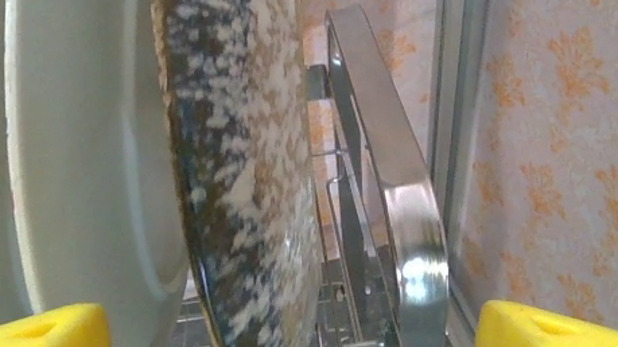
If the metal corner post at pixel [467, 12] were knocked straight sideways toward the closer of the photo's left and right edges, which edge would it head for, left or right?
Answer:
right
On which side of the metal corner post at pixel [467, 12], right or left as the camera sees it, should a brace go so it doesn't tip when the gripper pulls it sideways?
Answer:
left
